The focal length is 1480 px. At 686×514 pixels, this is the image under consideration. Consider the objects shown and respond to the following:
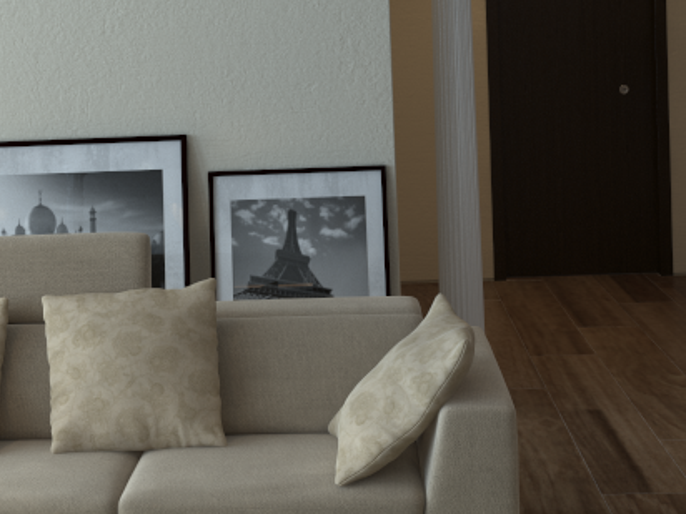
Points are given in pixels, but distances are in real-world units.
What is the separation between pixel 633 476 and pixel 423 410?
1561mm

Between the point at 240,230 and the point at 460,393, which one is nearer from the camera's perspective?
the point at 460,393

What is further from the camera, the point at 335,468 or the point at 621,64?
the point at 621,64

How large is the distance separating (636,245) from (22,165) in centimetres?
433

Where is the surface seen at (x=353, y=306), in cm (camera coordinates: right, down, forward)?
(3, 15, 445)

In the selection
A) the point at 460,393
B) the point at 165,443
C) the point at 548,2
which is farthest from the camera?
the point at 548,2

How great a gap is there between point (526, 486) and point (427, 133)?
4014mm

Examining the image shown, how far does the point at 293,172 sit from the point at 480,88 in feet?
10.2

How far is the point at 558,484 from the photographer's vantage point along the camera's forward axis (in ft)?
16.3

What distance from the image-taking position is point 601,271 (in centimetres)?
891

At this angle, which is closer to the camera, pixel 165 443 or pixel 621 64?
pixel 165 443

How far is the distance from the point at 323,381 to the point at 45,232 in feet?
6.40

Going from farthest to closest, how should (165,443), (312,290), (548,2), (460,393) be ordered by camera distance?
(548,2), (312,290), (165,443), (460,393)

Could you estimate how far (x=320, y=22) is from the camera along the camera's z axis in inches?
225

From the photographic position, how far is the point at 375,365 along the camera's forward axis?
168 inches

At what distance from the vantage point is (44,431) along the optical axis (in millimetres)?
4240

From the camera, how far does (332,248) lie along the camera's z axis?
19.0ft

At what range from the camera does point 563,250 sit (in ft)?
29.2

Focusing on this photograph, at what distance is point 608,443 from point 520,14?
386 centimetres

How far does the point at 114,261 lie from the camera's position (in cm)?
437

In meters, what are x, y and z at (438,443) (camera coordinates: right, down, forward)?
(0.23, 0.46, 3.71)

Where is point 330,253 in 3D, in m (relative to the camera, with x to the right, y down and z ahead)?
(-0.05, -0.01, 5.79)

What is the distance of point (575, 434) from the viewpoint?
5.56 metres
